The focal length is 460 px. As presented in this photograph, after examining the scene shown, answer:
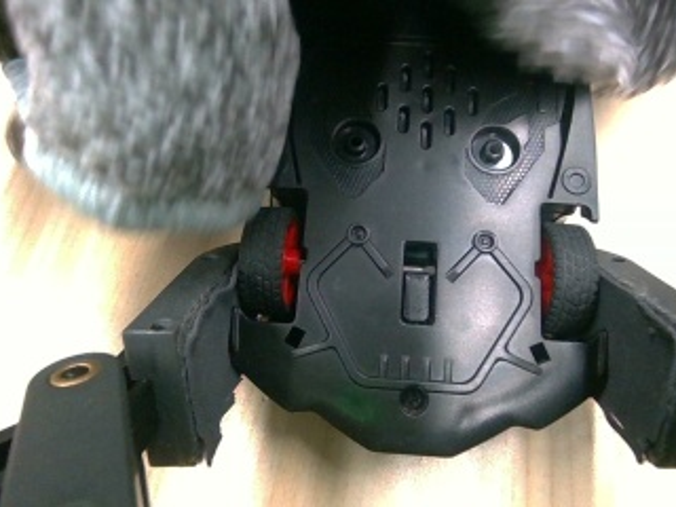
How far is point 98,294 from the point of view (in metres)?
0.11

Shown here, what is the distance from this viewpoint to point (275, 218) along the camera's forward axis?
85mm

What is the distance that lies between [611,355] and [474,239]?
0.099ft

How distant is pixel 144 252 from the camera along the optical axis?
0.386 ft

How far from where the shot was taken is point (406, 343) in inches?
3.08

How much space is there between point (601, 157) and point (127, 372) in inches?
4.84

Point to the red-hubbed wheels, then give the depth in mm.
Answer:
[269, 265], 82 mm

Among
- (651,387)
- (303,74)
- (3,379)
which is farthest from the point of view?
(3,379)

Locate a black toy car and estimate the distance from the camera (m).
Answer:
(419, 201), 0.083 m

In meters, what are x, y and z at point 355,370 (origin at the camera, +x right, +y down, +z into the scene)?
(0.003, 0.020, 0.078)

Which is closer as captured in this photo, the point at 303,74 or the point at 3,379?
the point at 303,74

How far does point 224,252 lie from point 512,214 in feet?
0.18

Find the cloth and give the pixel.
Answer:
(155, 106)

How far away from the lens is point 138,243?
0.390ft

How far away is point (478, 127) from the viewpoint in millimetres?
83

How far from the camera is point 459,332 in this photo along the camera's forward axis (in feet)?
0.26

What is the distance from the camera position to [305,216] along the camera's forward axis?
0.290 ft

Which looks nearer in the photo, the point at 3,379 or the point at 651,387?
the point at 651,387

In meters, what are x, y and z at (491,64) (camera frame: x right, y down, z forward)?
(0.029, -0.035, 0.083)
